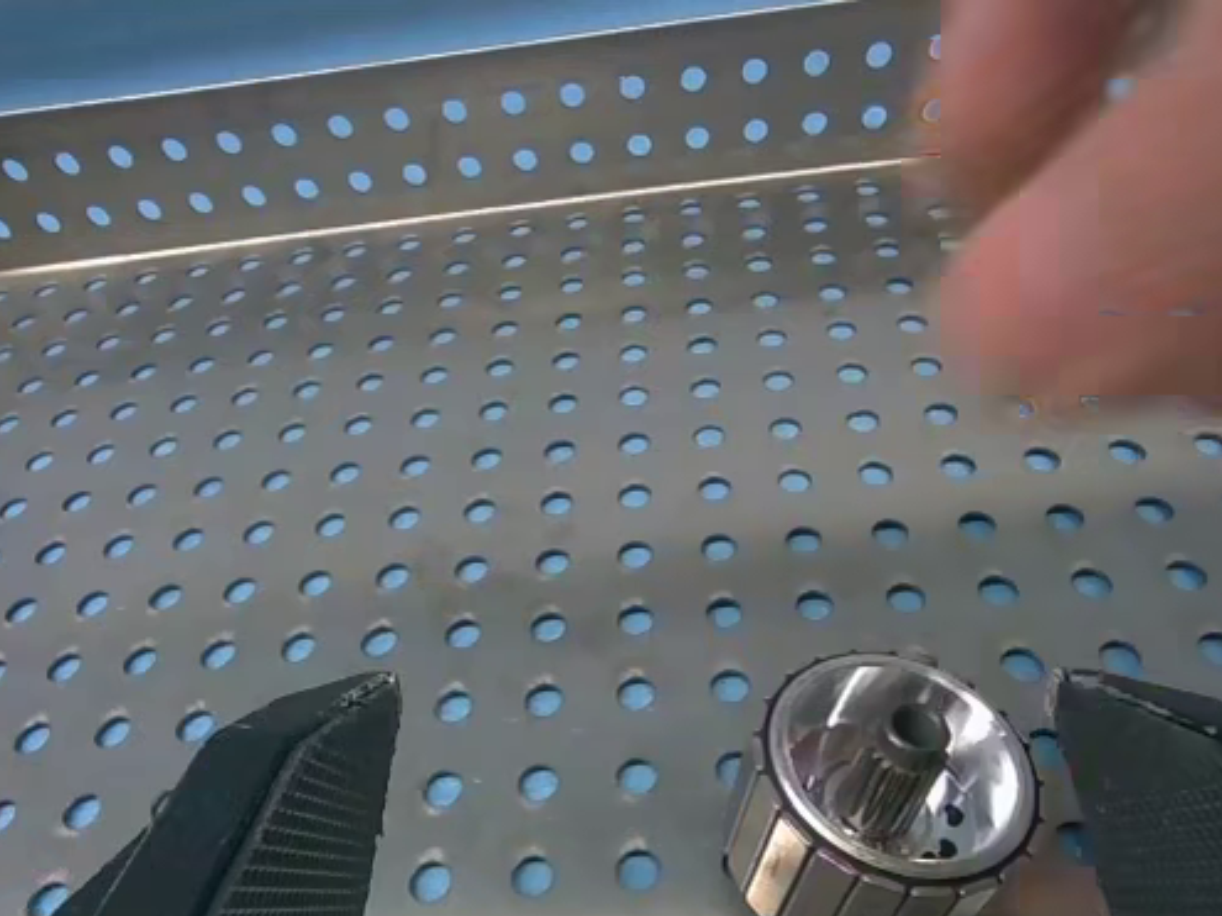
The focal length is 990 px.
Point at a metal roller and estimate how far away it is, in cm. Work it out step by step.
Location: (885, 816)
Opposite edges: (749, 749), (1003, 876)
Size in pixels = √((1003 - 749)² + (876 - 749)²) = 284 px
True size ≈ 3.4 cm
Depth = focal length · true size / size in pixels = 990 · 3.4 / 284 = 11.9 cm
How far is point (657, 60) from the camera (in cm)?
24.6
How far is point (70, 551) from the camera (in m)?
0.211
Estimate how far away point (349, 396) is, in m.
0.233
